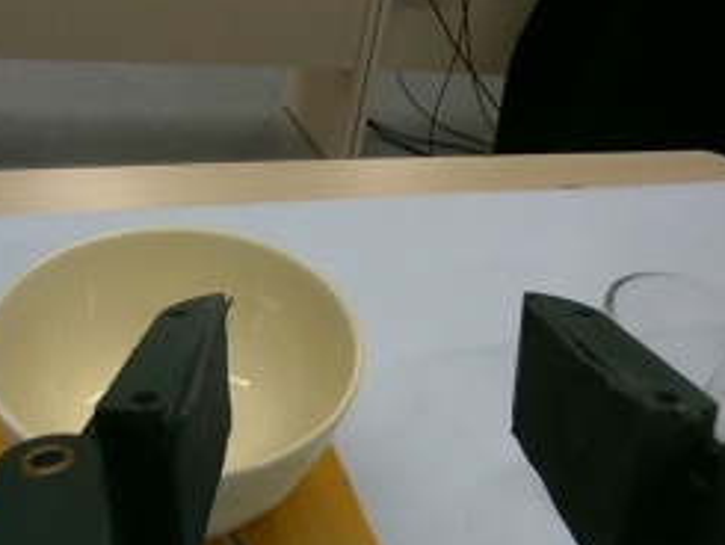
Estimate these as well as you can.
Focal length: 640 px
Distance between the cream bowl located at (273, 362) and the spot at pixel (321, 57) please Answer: About 160 centimeters, straight-line.
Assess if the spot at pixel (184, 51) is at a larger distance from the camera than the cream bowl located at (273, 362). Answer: Yes.
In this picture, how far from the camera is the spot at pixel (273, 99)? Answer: It's 242 centimeters away.
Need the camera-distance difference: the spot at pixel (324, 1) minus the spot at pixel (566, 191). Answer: That's about 111 centimeters.
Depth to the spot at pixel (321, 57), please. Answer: The depth is 173 centimeters.
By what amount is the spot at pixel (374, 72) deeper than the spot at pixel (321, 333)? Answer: Around 155 centimeters deeper.
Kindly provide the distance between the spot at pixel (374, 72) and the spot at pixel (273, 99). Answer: approx 73 centimeters
